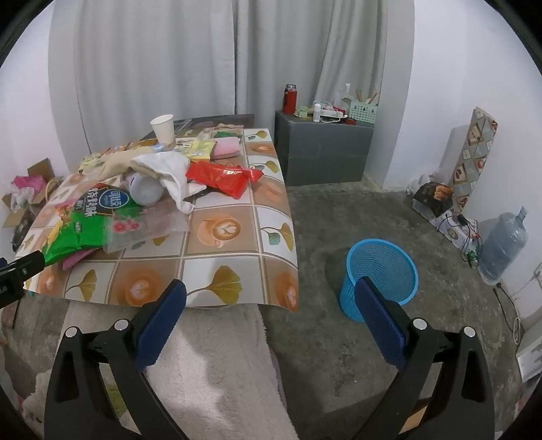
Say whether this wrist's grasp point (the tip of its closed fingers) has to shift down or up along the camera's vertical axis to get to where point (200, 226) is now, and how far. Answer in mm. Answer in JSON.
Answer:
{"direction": "up", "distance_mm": 33}

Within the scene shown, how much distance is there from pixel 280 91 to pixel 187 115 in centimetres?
59.1

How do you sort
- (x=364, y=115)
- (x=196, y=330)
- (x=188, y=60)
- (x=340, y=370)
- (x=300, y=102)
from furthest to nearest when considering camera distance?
(x=300, y=102), (x=364, y=115), (x=188, y=60), (x=340, y=370), (x=196, y=330)

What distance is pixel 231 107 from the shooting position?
1030 mm

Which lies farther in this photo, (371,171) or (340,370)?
(371,171)

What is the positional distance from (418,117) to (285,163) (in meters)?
0.930

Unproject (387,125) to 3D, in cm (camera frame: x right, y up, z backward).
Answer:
(76.0, 63.5, -108.3)

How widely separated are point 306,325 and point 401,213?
933 millimetres

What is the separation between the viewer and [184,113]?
107.7 centimetres

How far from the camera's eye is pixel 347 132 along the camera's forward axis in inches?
42.20

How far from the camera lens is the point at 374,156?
1277 millimetres

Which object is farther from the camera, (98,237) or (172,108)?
(172,108)

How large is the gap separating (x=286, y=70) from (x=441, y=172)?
1341 mm

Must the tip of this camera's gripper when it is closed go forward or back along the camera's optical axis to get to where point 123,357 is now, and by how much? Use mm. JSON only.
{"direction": "back", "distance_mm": 83}

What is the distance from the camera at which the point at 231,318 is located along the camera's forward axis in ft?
0.737

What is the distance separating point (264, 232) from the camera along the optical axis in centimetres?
29.0

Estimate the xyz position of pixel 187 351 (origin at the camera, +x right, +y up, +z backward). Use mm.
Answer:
(-87, -137, -182)

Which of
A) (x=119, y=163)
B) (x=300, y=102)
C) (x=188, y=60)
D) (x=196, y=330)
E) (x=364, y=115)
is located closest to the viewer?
(x=196, y=330)

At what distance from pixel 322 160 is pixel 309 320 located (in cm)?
89.0

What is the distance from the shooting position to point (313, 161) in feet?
3.821

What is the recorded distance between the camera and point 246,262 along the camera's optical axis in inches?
9.67

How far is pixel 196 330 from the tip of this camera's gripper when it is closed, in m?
0.134

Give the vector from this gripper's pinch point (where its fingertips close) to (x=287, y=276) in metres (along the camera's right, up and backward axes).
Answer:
(0.023, -0.032, -0.136)

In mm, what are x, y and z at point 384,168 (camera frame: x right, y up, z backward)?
(769, 371, -1210)

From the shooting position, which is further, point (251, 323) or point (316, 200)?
point (316, 200)

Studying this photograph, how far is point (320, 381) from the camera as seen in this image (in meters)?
0.489

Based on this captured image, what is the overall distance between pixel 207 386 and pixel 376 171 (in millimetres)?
1499
